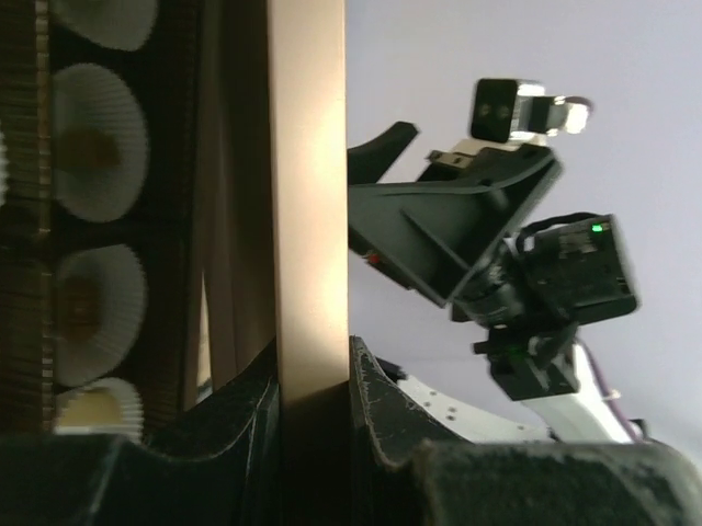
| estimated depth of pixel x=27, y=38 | 17.2cm. |
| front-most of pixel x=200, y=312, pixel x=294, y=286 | Pixel x=294, y=286. |
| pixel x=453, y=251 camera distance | 25.0cm. |
